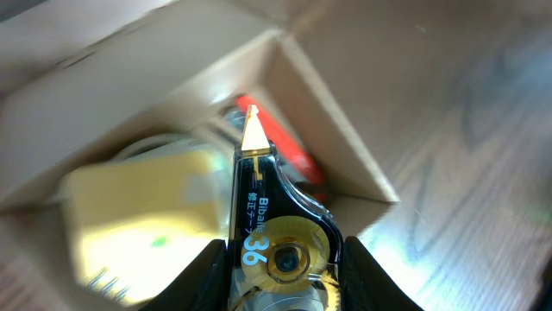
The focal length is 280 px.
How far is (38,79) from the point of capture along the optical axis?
9.64 inches

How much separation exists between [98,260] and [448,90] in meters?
0.374

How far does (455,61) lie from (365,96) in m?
0.132

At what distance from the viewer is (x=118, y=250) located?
15.7cm

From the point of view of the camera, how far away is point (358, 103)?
30.5 centimetres

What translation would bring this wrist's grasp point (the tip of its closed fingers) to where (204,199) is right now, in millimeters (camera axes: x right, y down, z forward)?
(-43, -7, 73)

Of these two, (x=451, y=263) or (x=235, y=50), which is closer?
(x=235, y=50)

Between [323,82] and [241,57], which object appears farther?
[323,82]

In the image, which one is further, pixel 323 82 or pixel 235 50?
pixel 323 82

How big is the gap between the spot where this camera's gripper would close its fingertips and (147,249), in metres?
0.100

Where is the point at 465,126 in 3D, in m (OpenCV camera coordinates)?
(0.219, -0.033, 0.325)

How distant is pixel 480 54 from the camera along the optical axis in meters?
0.345

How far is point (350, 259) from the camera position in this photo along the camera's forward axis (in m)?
0.075

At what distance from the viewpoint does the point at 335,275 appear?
3.14 inches

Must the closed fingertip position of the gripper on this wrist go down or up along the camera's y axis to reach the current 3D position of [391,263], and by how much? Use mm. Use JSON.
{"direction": "down", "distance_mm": 77}

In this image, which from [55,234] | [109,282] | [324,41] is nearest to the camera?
[109,282]

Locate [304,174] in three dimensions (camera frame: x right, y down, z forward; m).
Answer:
(0.024, 0.018, 0.261)

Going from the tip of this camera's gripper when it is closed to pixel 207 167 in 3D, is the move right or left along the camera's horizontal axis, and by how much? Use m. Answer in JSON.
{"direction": "left", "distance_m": 0.042}

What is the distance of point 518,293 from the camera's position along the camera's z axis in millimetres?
303

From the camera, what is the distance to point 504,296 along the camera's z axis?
299 millimetres

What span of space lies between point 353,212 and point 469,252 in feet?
0.589

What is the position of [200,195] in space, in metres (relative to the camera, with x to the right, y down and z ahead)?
(-0.046, 0.024, 0.168)

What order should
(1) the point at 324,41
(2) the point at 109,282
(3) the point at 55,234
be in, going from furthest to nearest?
(1) the point at 324,41 → (3) the point at 55,234 → (2) the point at 109,282

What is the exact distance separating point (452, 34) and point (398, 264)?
0.283 meters

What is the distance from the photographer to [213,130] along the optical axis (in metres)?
0.263

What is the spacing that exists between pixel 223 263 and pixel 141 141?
14.2cm

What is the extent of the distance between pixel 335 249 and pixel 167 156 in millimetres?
123
